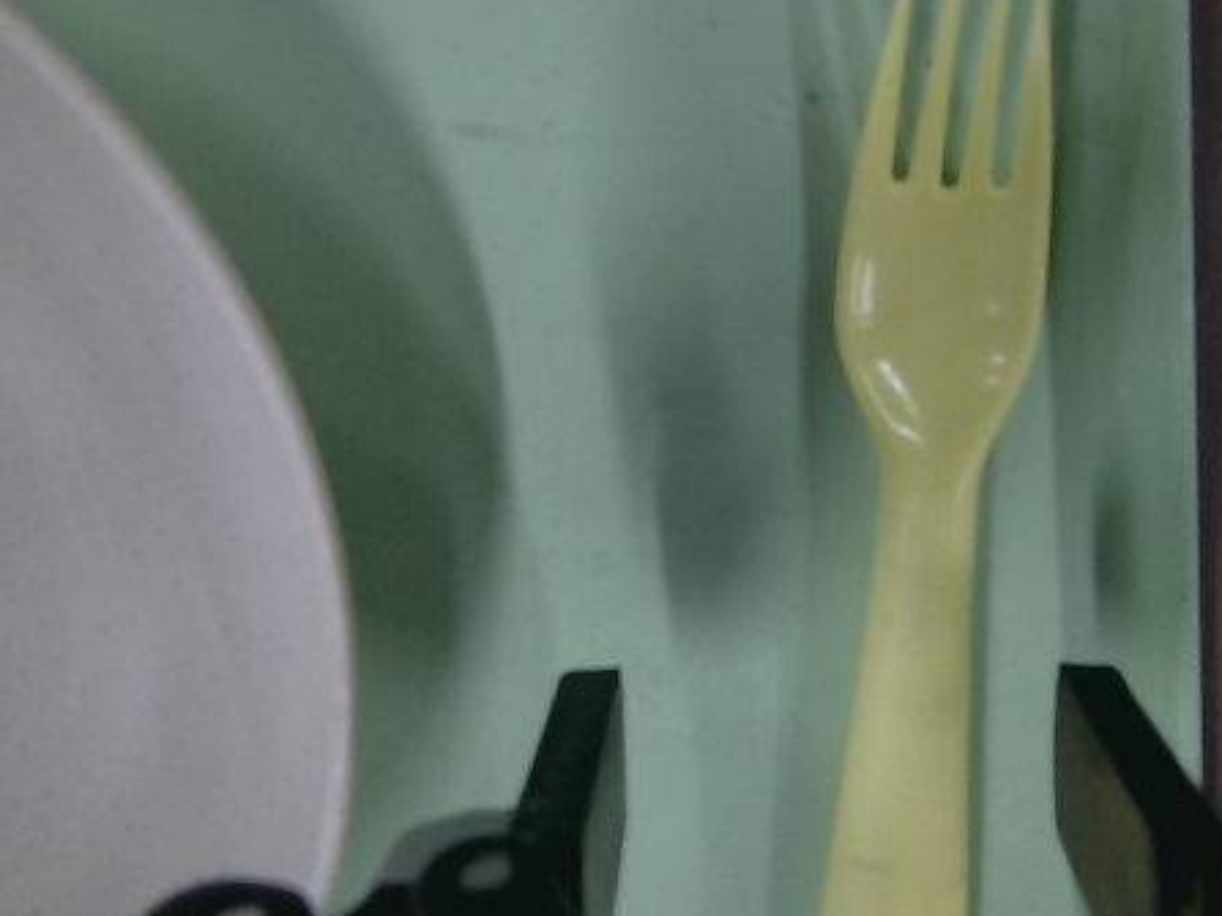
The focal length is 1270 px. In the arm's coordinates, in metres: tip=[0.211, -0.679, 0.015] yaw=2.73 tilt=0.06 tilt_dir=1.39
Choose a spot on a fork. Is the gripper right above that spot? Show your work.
Fork: at (941, 277)
Spot straight below the gripper: (830, 690)
Offset right in the picture ≈ 0.014 m
Offset up in the picture ≈ 0.058 m
Picture right, in the arm's axes = (cos(yaw), sin(yaw)) = (cos(2.73), sin(2.73)) = (-0.916, 0.400)
Picture up, in the arm's axes = (-sin(yaw), cos(yaw)) = (-0.400, -0.916)
Move = offset right × picture right + offset up × picture up = 0.014 × (-0.916, 0.400) + 0.058 × (-0.400, -0.916) = (-0.036, -0.048) m
Goal = tip + move = (0.211, -0.679) + (-0.036, -0.048) = (0.175, -0.727) m
Distance to move = √((-0.036)² + (-0.048)²) = 0.060 m
Lined up (within 0.02 m)? 0.060 ≥ 0.02, so no
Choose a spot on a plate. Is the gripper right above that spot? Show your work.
Plate: at (110, 622)
Spot straight below the gripper: (830, 690)
Offset right in the picture ≈ -0.095 m
Offset up in the picture ≈ 0.015 m
Picture right, in the arm's axes = (cos(yaw), sin(yaw)) = (cos(2.73), sin(2.73)) = (-0.916, 0.400)
Picture up, in the arm's axes = (-sin(yaw), cos(yaw)) = (-0.400, -0.916)
Move = offset right × picture right + offset up × picture up = -0.095 × (-0.916, 0.400) + 0.015 × (-0.400, -0.916) = (0.081, -0.052) m
Goal = tip + move = (0.211, -0.679) + (0.081, -0.052) = (0.292, -0.731) m
Distance to move = √(0.081² + (-0.052)²) = 0.096 m
Lined up (within 0.02 m)? 0.096 ≥ 0.02, so no
